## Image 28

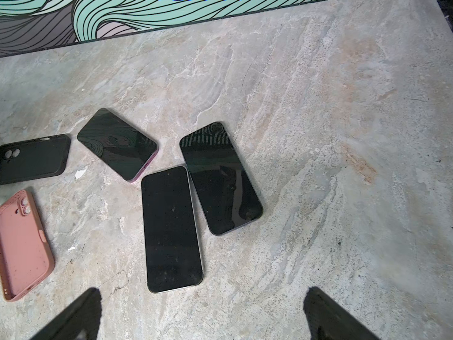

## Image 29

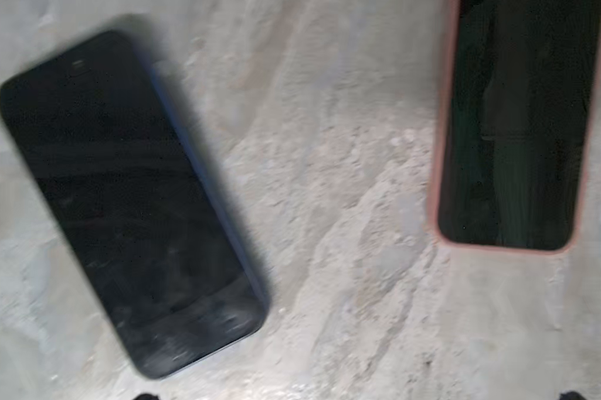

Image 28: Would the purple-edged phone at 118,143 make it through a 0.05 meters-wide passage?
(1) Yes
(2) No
2
